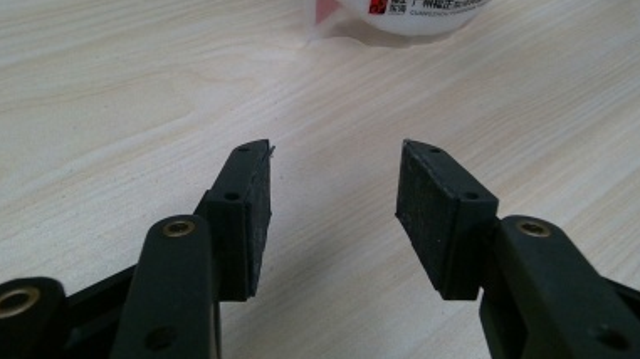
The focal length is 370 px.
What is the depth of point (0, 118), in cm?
14.8
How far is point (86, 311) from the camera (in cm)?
6.6
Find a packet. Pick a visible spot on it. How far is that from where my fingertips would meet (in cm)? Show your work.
Where the fingertips would meet: pixel (328, 155), depth ≈ 10.8 cm
Packet: pixel (370, 5), depth ≈ 16.8 cm
Ahead = object depth - fingertip depth = 16.8 - 10.8 = 6.0 cm
Right of the fingertips ≈ 2.2 cm
Down from the fingertips ≈ -7.2 cm
Total distance = sqrt(ahead^2 + right^2 + down^2) = sqrt(6.0^2 + 2.2^2 + (-7.2)^2) = 9.6 cm
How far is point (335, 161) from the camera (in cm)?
15.5
